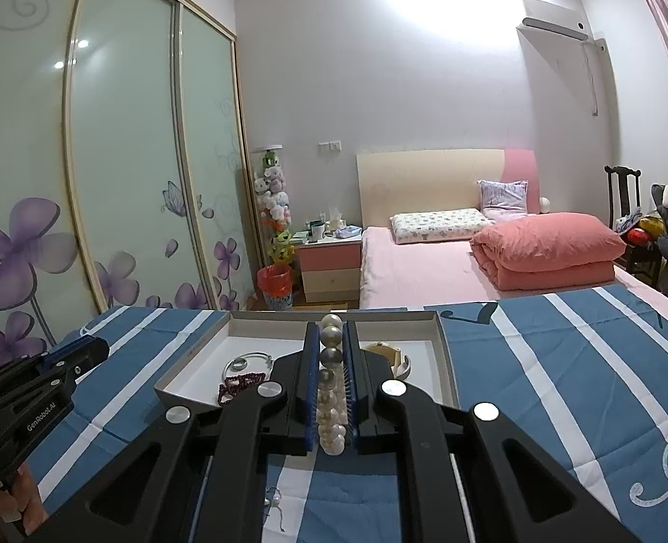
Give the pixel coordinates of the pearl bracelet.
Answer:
(332,377)

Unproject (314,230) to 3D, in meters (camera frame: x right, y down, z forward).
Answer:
(-0.138, -0.296, 2.153)

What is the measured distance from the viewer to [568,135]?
1.806 m

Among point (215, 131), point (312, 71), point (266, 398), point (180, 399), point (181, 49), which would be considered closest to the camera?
point (266, 398)

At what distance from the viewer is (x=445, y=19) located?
1.652 metres

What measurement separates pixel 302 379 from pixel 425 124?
2.341 m

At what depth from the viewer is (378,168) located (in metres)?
2.111

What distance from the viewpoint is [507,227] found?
1189 millimetres

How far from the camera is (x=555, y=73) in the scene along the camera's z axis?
5.354 ft

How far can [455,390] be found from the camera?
0.252m

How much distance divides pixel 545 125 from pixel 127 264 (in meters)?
3.018

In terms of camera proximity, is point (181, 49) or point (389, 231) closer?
point (181, 49)

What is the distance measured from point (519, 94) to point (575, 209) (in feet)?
3.712

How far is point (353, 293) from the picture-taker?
7.029ft

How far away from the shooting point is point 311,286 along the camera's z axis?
2.181m

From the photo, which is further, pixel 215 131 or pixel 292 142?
pixel 292 142

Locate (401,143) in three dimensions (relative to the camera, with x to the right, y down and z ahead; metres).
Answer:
(0.515, -0.960, 2.080)

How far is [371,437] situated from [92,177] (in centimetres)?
127.9
